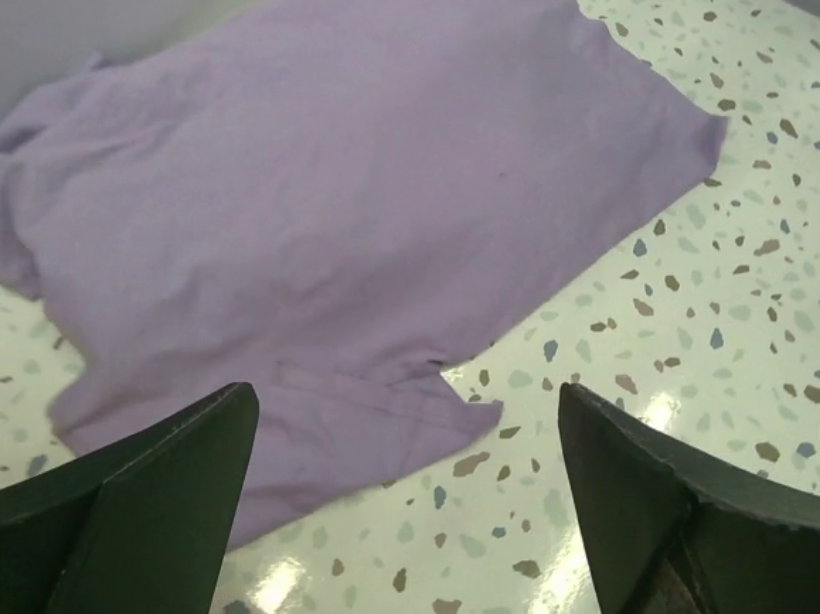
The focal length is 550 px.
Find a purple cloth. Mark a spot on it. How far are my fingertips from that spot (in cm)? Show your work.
Where the fingertips would meet: pixel (404, 394), depth ≈ 14.8 cm
Purple cloth: pixel (320, 198), depth ≈ 50.5 cm
Ahead = object depth - fingertip depth = 50.5 - 14.8 = 35.7 cm
Right of the fingertips ≈ -9.7 cm
Down from the fingertips ≈ -12.0 cm
Straight-line distance = √(ahead² + right² + down²) = √(35.7² + (-9.7)² + (-12.0)²) = 38.9 cm
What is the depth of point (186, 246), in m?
0.48
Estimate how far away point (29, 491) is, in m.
0.08
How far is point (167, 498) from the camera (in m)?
0.10
